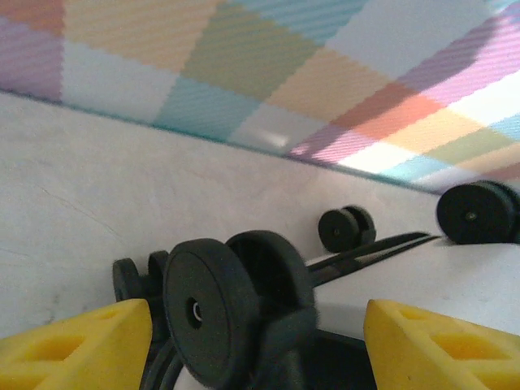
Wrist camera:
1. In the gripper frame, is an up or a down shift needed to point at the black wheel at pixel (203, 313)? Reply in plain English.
For pointing at the black wheel at pixel (203, 313), the required vertical shift in the gripper's frame is down.
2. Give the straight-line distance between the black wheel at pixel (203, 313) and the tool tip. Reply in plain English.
Right now, the black wheel at pixel (203, 313) is 3.6 cm from the gripper tips.
